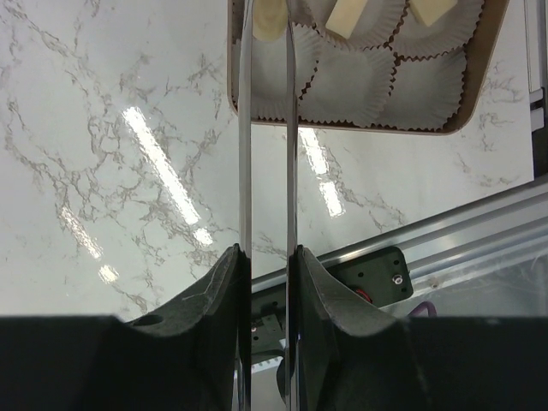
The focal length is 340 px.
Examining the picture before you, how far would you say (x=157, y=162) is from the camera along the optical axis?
31.4 cm

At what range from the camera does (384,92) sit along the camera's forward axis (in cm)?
26.6

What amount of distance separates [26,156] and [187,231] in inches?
6.39

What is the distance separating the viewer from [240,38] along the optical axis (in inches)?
9.45

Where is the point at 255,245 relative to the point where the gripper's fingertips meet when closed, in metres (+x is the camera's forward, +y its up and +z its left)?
(0.207, -0.021, 0.016)

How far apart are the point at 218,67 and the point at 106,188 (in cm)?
15.9

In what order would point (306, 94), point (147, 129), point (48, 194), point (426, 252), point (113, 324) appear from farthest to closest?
1. point (426, 252)
2. point (48, 194)
3. point (147, 129)
4. point (306, 94)
5. point (113, 324)

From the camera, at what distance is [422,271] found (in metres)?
0.38

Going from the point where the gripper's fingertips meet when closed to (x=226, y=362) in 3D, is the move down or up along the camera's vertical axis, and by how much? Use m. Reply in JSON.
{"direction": "down", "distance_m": 0.020}

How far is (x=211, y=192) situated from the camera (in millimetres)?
329

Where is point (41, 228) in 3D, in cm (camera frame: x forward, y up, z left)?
(33.8, -2.2, 23.6)

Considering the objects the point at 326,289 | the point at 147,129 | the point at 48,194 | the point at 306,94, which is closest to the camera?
the point at 326,289

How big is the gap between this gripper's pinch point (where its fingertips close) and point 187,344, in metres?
0.10

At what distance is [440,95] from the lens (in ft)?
0.90

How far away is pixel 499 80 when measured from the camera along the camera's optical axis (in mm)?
295

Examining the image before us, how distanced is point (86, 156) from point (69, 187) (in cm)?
3.8

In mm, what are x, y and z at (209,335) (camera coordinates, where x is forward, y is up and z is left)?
(65, -25, 12)

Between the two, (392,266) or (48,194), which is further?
(392,266)

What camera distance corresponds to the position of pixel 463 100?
0.26m

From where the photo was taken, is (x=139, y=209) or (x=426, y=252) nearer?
(x=139, y=209)

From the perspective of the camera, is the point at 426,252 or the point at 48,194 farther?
the point at 426,252

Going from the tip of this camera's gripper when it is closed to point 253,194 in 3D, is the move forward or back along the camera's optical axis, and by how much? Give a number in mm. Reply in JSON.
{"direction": "forward", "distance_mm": 182}

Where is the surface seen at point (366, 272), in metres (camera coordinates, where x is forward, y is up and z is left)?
(0.369, -0.073, -0.104)

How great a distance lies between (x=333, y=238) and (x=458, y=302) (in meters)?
0.18

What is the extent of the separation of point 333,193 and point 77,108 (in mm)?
247

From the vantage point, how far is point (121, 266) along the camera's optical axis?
361 mm

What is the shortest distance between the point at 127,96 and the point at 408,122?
0.792 feet
